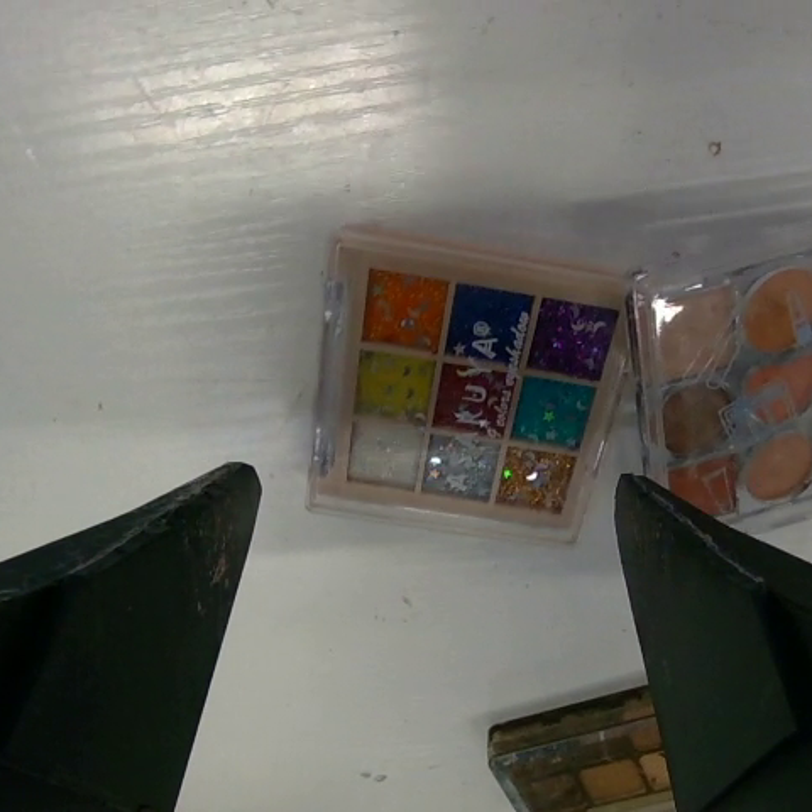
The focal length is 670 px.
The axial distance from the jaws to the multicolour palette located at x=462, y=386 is 1 inch.
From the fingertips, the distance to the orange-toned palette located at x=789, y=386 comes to 3 inches.
